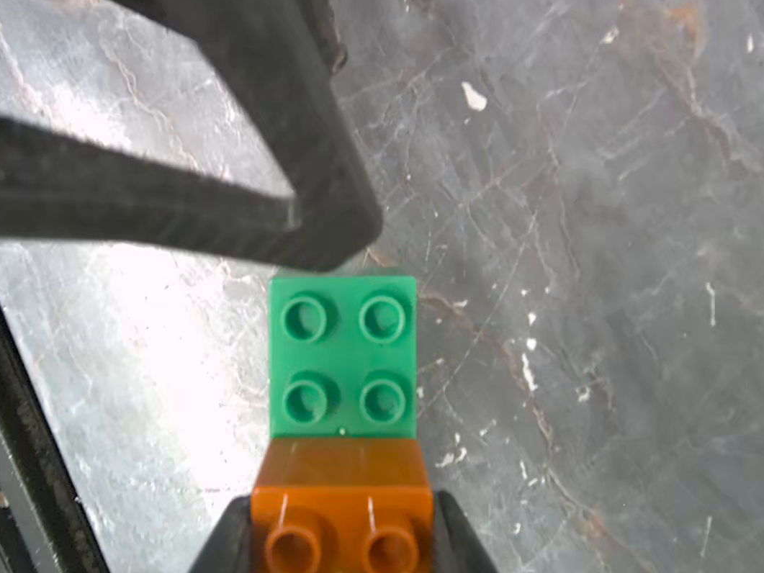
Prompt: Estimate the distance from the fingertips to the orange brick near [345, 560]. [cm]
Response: Close to 1.2 cm.

